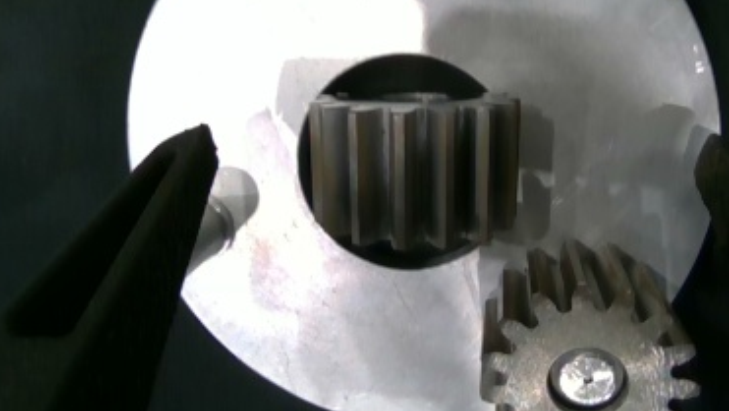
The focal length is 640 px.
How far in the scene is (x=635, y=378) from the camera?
11.5 cm

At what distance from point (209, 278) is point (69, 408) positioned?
84 millimetres

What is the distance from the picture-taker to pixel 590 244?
0.14 m

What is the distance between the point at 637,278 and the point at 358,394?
0.07 meters

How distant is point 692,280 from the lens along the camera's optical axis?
0.464 feet

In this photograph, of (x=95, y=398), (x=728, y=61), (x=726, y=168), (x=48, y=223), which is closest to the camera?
(x=95, y=398)

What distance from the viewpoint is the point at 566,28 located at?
0.12 m

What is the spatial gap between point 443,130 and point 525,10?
35 mm

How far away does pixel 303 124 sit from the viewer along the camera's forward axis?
141mm

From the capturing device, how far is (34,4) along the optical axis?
0.15 m

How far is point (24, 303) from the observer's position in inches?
3.26

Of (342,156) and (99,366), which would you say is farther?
(342,156)

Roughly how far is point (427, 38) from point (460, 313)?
0.06 metres

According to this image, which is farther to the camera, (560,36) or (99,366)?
(560,36)

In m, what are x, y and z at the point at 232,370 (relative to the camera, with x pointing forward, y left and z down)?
(0.173, 0.034, 0.043)

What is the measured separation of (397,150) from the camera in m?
0.11

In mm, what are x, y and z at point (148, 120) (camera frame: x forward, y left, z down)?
(148, 49, -20)

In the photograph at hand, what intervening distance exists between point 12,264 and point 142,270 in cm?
10.6

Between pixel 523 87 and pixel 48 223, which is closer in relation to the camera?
pixel 523 87

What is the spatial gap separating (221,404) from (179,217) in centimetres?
8.7

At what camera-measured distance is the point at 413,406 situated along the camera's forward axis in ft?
0.51

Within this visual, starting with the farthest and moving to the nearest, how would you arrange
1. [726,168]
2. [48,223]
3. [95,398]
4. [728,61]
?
1. [48,223]
2. [728,61]
3. [726,168]
4. [95,398]

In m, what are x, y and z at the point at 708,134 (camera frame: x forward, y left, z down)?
(0.117, -0.066, -0.014)
